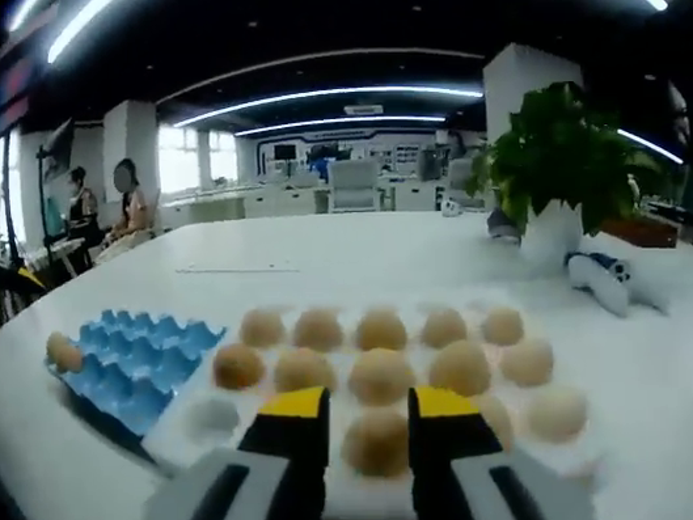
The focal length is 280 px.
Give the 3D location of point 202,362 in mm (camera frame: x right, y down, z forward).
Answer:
(-116, 80, 187)

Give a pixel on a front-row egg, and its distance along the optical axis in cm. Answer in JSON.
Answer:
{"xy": [376, 443], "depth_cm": 11.9}

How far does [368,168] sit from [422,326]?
241.8cm

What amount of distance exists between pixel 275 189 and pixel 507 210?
8.474 feet

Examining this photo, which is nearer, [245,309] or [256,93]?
[245,309]

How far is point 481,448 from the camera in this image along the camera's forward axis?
54 millimetres

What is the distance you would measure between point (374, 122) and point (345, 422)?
20.925 ft

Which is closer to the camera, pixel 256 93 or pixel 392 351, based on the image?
pixel 392 351

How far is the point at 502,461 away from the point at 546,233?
0.482 metres

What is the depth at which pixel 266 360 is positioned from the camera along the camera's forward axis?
19.2 cm

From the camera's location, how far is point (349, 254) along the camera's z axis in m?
0.533

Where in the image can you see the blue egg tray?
(136,356)

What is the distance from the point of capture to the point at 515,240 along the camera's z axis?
57.3cm

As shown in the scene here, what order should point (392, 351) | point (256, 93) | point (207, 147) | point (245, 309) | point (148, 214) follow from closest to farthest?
point (392, 351), point (245, 309), point (148, 214), point (256, 93), point (207, 147)

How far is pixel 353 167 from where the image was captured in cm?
245.7

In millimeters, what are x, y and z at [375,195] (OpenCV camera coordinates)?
(263, -598, 2502)

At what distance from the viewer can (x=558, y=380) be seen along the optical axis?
13.0cm

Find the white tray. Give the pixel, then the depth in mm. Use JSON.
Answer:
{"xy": [215, 419], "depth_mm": 136}

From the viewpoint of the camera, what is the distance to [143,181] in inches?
131.05

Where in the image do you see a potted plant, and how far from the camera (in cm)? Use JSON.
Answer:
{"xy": [556, 153], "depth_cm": 30.3}

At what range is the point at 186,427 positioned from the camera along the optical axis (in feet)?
0.411
